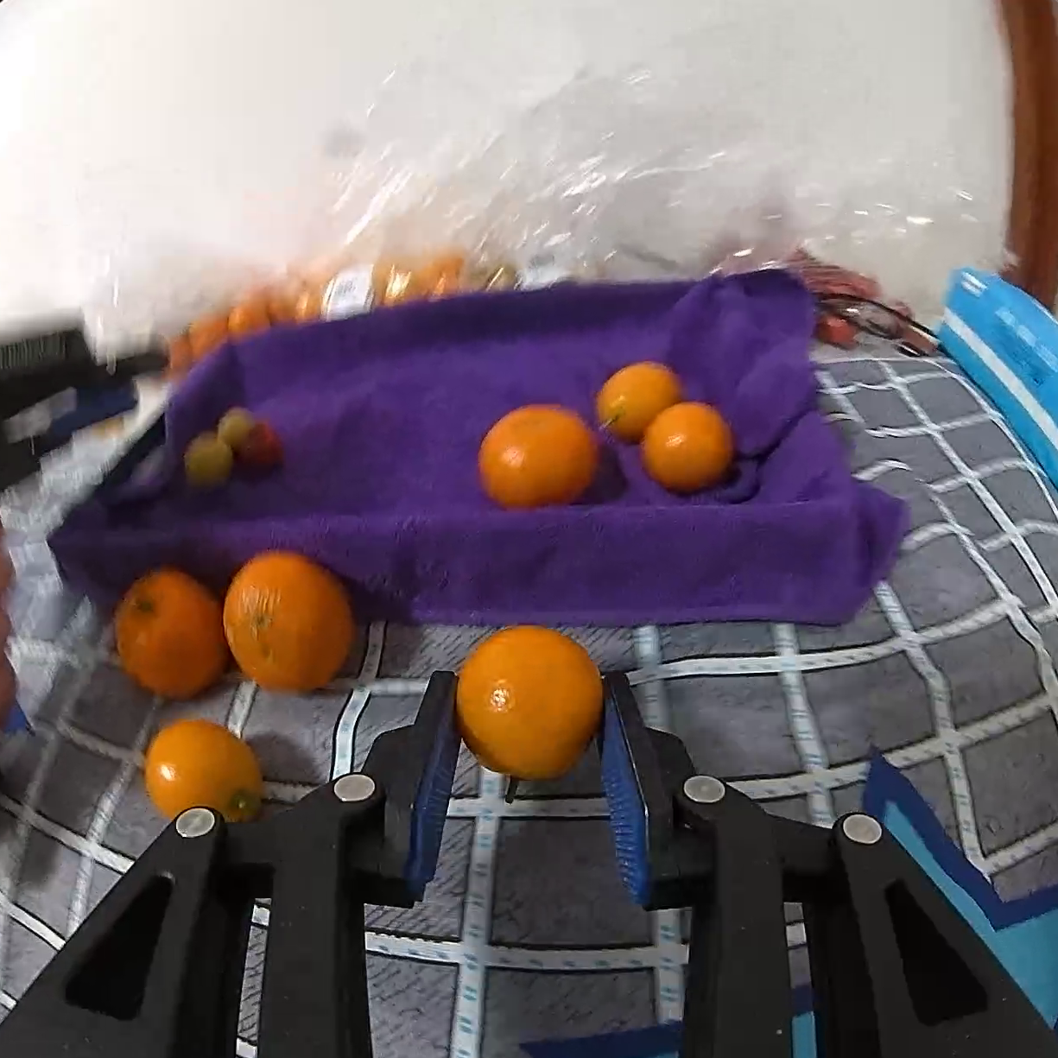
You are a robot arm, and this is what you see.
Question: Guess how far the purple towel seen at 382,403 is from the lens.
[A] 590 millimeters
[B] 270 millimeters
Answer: [B]

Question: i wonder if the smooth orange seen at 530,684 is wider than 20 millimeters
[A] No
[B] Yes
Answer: [B]

